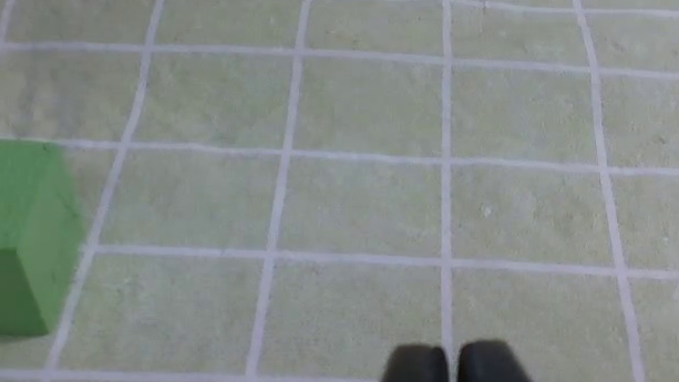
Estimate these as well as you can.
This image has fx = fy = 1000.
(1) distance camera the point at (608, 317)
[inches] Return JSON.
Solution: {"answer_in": 10}
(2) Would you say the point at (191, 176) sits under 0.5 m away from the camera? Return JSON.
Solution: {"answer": true}
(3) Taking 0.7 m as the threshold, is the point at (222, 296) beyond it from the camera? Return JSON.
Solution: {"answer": false}
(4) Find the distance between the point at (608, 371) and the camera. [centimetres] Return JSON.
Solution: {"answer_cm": 25}
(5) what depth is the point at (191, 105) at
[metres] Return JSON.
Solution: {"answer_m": 0.32}
